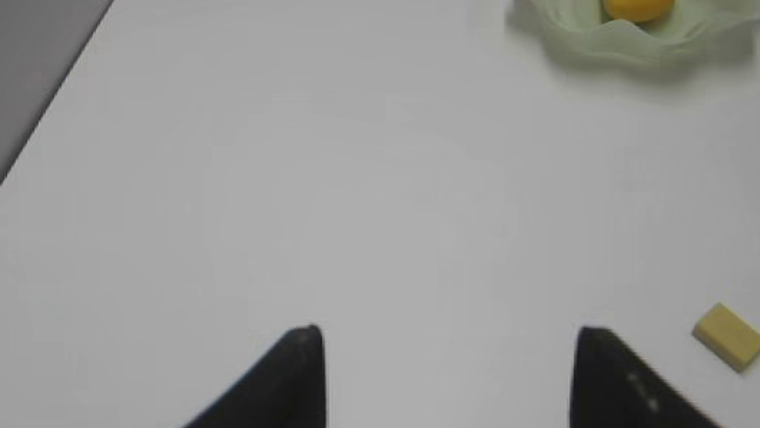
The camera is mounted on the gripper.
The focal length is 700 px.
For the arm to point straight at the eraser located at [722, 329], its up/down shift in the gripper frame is 5 inches down.
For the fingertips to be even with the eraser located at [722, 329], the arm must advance 9 inches.
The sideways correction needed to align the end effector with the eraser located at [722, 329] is 6 inches right.
